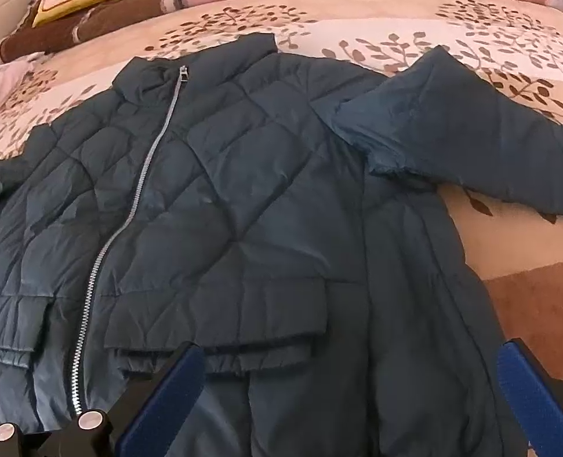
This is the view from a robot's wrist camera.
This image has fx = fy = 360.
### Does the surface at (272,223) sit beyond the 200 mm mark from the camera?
yep

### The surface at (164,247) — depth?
257 mm

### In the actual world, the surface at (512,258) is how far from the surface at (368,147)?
156 mm

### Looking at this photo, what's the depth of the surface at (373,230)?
249 mm

